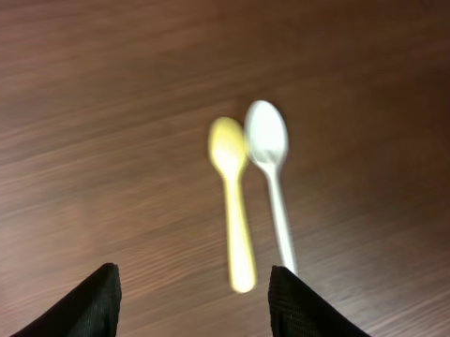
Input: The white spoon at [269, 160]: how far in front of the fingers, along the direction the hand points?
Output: The white spoon at [269, 160] is 18.5 cm ahead.
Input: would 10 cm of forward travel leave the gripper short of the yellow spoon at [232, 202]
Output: yes
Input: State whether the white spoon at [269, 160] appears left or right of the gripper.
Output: Right.
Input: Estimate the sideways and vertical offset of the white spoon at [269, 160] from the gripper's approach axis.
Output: Move 6.8 cm right and 3.9 cm down.
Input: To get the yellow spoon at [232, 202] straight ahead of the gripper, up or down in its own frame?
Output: Go down.
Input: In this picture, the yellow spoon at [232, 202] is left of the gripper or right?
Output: Right, I think.
